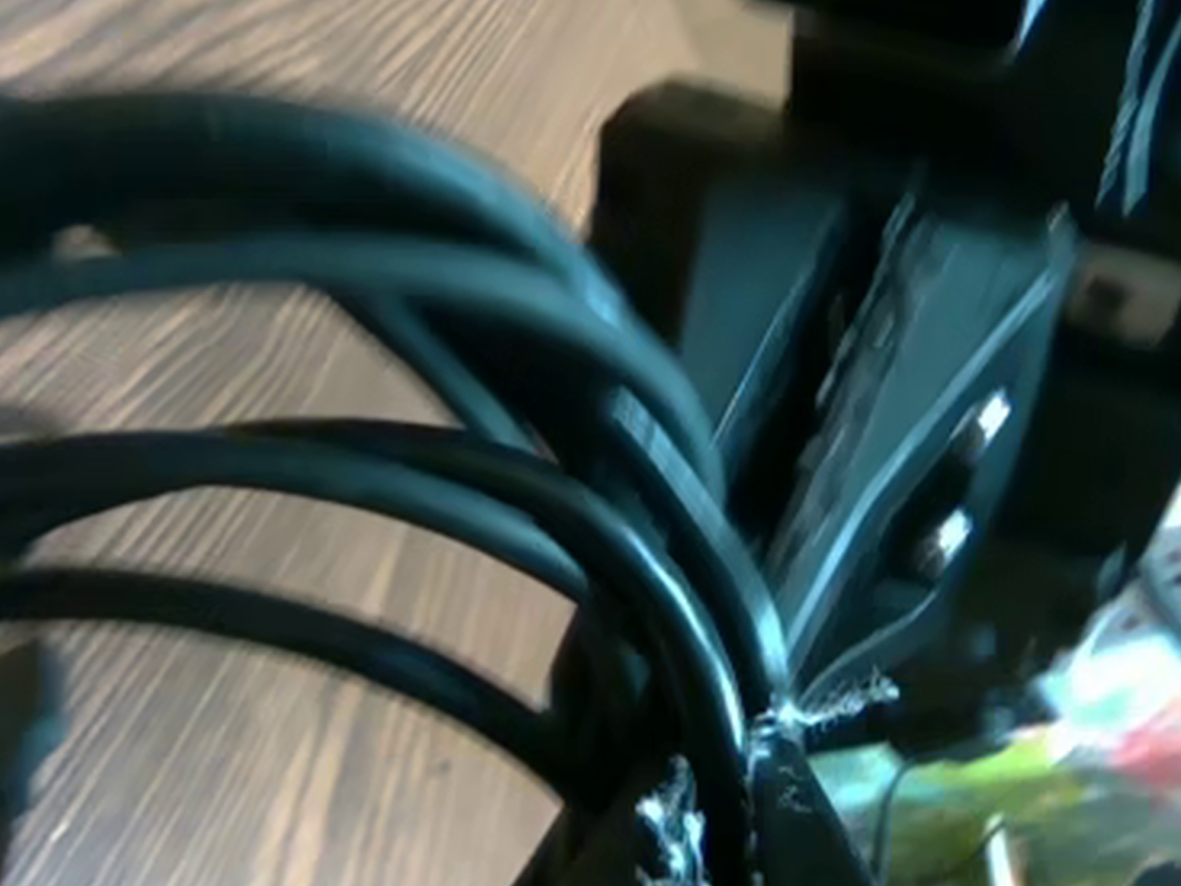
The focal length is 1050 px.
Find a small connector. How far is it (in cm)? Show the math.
Position in the image: (8, 727)
Opposite edges: (8, 650), (8, 813)
Size in pixels = 813 - 650 = 163 px
True size ≈ 3.0 cm
Distance from the camera = focal length * true size / size in pixels = 1050 * 3.0 / 163 = 19.3 cm
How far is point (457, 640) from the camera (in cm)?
34.2
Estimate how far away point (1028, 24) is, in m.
0.137
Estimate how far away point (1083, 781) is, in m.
1.662
